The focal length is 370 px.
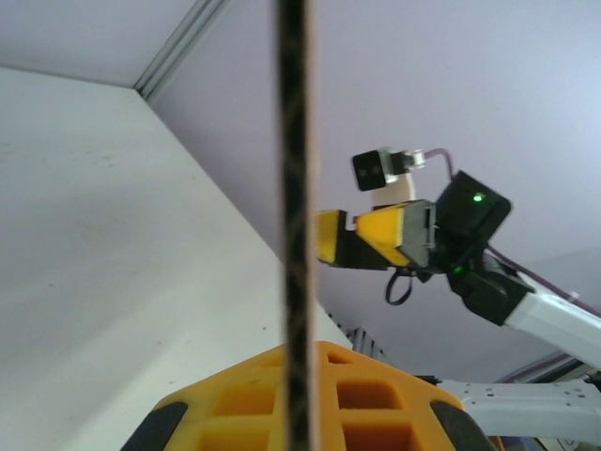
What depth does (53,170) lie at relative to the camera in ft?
1.520

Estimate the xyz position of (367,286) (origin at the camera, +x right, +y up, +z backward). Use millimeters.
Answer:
(154, -133, -808)

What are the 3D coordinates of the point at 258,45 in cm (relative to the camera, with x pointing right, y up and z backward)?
(-7.9, 36.8, -75.1)

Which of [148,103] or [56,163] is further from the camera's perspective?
[148,103]

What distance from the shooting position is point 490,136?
665 mm

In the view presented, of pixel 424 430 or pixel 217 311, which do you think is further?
pixel 217 311

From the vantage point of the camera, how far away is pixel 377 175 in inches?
14.20

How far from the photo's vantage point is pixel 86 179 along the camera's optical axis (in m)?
0.499

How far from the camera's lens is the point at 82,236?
43.4 cm

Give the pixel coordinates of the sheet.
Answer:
[293,188]

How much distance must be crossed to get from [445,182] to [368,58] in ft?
0.916

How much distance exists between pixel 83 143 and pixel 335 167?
1.495 feet

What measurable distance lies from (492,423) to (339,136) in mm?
540

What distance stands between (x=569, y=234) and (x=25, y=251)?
2.700ft

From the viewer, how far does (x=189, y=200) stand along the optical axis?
659 mm

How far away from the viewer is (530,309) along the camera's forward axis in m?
0.376

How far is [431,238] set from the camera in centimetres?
33.0

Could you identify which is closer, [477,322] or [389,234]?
[389,234]
